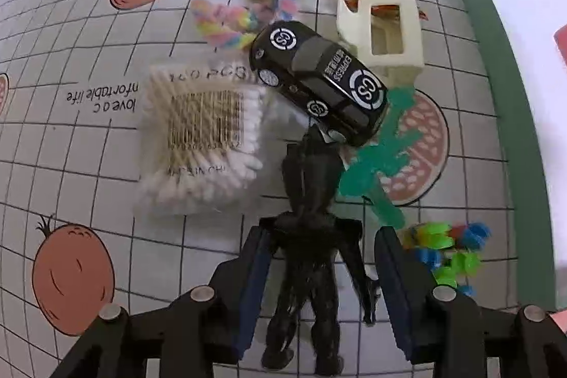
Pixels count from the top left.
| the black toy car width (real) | 3.3 centimetres. |
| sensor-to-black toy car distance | 12.7 centimetres. |
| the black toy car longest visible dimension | 6.8 centimetres. |
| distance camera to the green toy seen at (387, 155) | 15.5 centimetres. |
